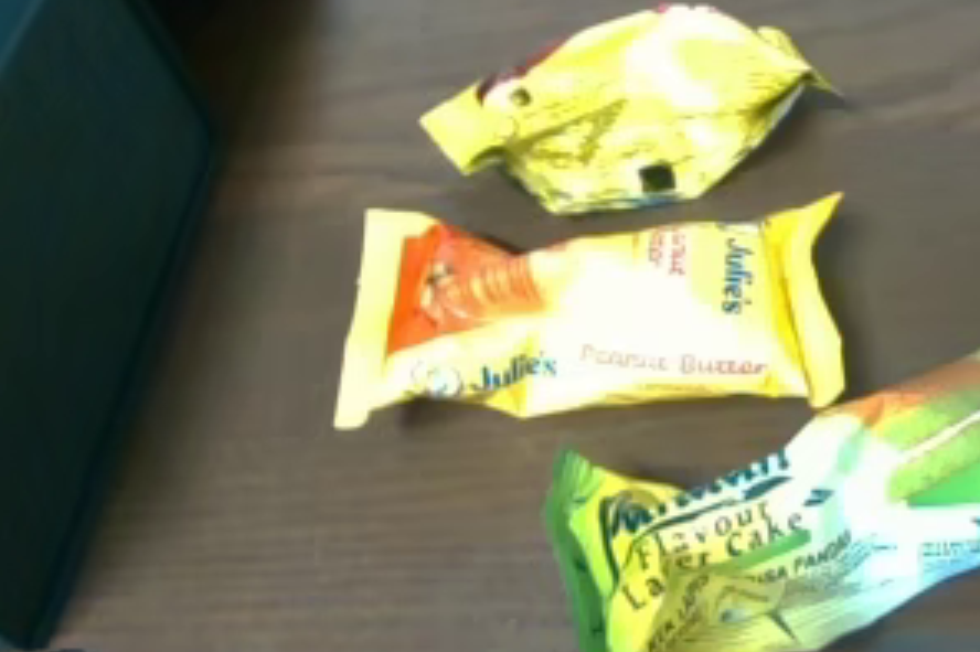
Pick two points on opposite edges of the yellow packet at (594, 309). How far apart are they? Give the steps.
True size ≈ 11.3 cm
Edge pixels: (355, 319), (821, 301)
Size in pixels = √((821 − 355)² + (319 − 301)²) = 466 px
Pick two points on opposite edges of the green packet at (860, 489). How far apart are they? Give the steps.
True size ≈ 4.2 cm
Edge pixels: (839, 405), (890, 607)
Size in pixels = √((890 − 839)² + (607 − 405)²) = 208 px
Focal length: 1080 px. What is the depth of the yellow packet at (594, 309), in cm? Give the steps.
Distance from the camera = focal length × true size ÷ size in pixels = 1080 × 11.3 ÷ 466 = 26.2 cm
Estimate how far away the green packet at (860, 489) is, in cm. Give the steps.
Distance from the camera = focal length × true size ÷ size in pixels = 1080 × 4.2 ÷ 208 = 21.8 cm
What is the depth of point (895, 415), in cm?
21.1
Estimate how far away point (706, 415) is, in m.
0.253
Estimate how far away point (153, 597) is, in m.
0.249
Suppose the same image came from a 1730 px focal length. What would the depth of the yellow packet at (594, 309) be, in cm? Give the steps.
Distance from the camera = focal length × true size ÷ size in pixels = 1730 × 11.3 ÷ 466 = 42.0 cm
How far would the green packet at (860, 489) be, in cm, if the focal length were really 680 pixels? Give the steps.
Distance from the camera = focal length × true size ÷ size in pixels = 680 × 4.2 ÷ 208 = 13.7 cm
